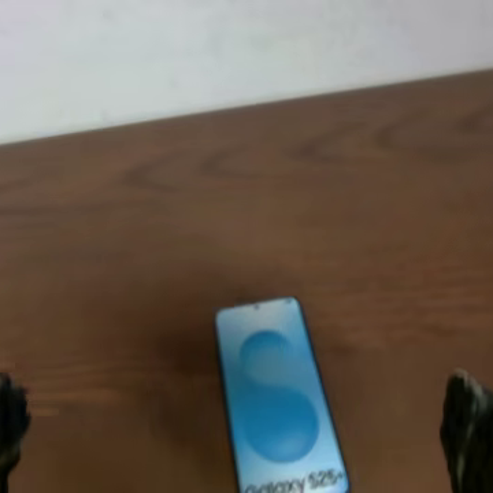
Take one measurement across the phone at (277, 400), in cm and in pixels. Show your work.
True size ≈ 7.2 cm
Edges: (228, 409), (324, 393)
Size in pixels = √((324 - 228)² + (409 - 393)²) = 97 px
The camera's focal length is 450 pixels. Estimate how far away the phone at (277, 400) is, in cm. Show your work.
Distance from the camera = focal length × true size / size in pixels = 450 × 7.2 / 97 = 33.4 cm
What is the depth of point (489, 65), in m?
0.590
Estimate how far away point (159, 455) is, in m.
0.321
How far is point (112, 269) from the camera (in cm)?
42.4
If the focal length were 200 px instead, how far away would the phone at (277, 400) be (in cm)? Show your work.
Distance from the camera = focal length × true size / size in pixels = 200 × 7.2 / 97 = 14.8 cm
